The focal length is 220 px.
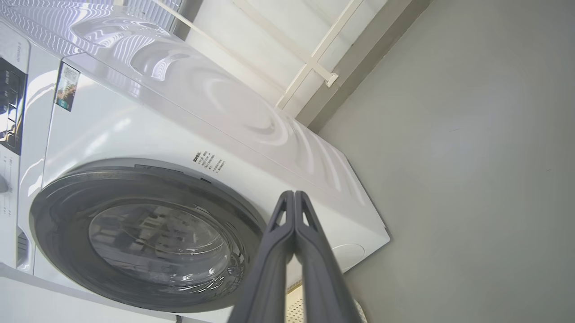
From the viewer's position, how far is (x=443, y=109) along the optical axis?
586mm

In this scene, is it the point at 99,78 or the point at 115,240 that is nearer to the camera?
the point at 99,78

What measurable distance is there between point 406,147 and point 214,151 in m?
0.536

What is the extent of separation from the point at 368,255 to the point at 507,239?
0.254 meters

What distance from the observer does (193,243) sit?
514mm

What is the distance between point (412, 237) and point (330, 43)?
902 mm

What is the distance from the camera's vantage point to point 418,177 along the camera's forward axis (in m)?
0.552

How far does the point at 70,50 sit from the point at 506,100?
30.55 inches

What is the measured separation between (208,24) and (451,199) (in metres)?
1.093

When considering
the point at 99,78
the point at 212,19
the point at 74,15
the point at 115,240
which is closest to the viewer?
the point at 99,78

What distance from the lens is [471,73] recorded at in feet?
1.838

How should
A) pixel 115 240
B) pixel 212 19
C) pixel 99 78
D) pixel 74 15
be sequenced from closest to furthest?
pixel 99 78 → pixel 74 15 → pixel 115 240 → pixel 212 19

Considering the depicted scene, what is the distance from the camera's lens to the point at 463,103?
21.31 inches

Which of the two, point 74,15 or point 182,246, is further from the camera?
point 182,246

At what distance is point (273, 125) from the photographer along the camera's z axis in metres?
0.548

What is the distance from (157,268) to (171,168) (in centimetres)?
33.2

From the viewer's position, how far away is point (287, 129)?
1.933ft

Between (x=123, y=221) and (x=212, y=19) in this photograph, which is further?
(x=212, y=19)

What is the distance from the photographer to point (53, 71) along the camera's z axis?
0.888 ft

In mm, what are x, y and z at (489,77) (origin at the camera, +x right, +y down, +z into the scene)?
(477, -199, 509)

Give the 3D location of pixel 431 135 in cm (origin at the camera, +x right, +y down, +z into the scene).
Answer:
(37.6, -6.9, 57.7)

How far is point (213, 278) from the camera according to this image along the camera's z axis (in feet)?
1.746

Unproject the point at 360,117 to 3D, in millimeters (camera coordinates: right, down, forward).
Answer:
(294, -178, 895)
